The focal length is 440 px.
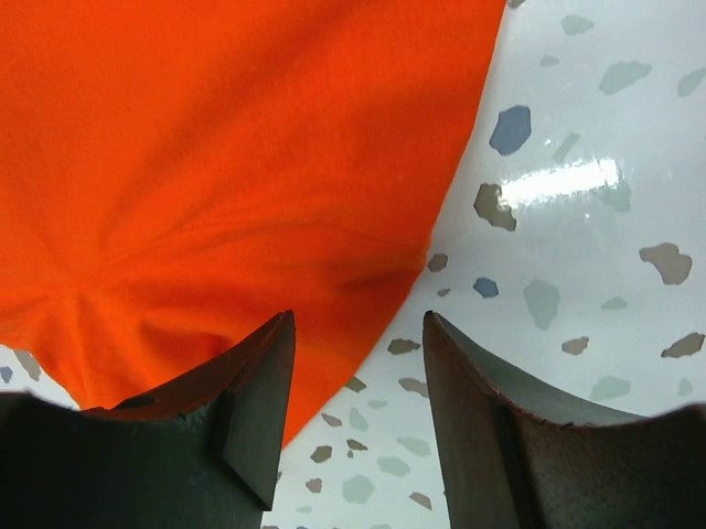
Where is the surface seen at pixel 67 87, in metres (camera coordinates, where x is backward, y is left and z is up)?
(-0.150, 0.103, 0.064)

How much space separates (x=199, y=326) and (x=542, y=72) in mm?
152

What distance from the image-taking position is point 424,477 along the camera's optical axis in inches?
8.14

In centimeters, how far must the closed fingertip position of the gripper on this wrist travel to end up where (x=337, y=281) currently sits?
2.4

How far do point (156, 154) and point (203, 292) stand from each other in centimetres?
5.4

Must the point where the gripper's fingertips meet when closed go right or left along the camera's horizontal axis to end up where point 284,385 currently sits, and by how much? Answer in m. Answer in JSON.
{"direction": "left", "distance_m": 0.022}

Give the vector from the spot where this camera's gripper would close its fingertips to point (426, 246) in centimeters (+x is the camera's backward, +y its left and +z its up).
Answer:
(-0.9, -2.5, 2.7)

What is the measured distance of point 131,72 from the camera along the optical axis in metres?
0.14

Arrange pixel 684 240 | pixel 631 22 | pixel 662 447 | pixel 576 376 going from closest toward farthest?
pixel 662 447 → pixel 631 22 → pixel 684 240 → pixel 576 376

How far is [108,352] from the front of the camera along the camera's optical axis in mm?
184

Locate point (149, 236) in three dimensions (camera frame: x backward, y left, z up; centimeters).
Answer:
(-17.0, 8.3, 1.4)

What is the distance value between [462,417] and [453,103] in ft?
0.31

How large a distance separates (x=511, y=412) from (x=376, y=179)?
96 millimetres

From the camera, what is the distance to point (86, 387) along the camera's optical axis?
0.19m

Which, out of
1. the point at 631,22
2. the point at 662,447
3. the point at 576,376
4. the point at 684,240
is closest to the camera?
the point at 662,447

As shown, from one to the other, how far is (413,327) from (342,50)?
0.340 feet

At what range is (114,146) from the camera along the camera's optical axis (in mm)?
155

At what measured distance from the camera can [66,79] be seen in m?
0.15

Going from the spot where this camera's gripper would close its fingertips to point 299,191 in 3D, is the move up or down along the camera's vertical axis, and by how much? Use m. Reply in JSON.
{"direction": "up", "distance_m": 0.046}

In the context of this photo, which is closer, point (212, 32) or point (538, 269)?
point (212, 32)

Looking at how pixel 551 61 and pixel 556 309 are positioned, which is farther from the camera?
pixel 556 309

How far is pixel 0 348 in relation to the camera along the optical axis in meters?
0.22

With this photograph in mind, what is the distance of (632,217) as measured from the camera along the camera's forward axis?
14.5 cm

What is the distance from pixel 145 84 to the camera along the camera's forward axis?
145 mm

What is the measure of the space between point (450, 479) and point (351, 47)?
126 mm

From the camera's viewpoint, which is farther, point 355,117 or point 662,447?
point 355,117

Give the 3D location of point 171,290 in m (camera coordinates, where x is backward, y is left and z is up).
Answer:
(-0.173, 0.076, -0.008)
